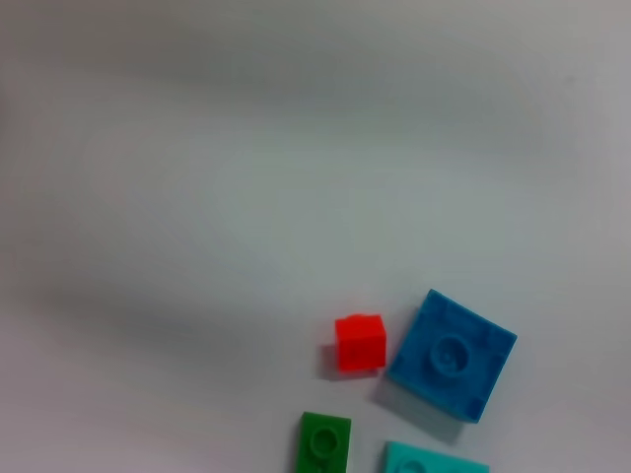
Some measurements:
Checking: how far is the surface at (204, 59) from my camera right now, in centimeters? Estimated at 23.6 cm.
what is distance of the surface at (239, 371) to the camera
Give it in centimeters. The depth is 20.0 cm.
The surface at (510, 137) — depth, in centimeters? The camera is 22.9 cm from the surface at (510, 137).
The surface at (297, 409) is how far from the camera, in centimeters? The camera is 19.7 cm from the surface at (297, 409).
